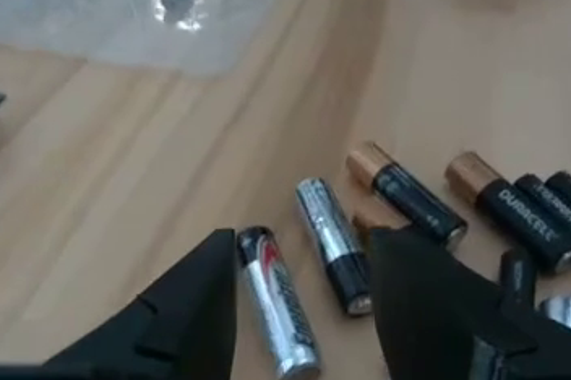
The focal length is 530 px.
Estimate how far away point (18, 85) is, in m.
0.264
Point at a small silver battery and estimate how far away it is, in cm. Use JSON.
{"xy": [266, 276], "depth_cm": 15.7}
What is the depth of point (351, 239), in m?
0.164
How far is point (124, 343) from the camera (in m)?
0.062
